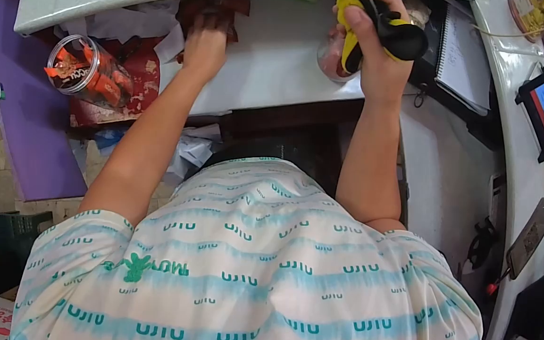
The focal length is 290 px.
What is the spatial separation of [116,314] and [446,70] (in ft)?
1.961

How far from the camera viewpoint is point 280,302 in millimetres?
186

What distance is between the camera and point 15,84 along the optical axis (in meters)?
0.351

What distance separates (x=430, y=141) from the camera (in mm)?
585

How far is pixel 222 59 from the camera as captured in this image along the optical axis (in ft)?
1.534

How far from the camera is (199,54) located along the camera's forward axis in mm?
441

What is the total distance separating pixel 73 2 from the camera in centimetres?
30.5

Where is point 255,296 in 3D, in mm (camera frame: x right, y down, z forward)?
(-9, 95, 205)

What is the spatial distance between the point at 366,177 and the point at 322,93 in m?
0.260

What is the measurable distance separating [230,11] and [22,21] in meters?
0.407

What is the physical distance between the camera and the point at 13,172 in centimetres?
30.3

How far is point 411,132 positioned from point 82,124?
0.706 metres

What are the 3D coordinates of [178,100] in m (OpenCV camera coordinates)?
(-0.138, -0.102, 0.409)

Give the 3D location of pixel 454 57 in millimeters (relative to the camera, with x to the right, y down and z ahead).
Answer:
(373, -201, 463)

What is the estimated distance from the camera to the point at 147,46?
1.692 feet

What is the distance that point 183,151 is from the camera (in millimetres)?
667

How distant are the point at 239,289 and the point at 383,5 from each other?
26.0 centimetres
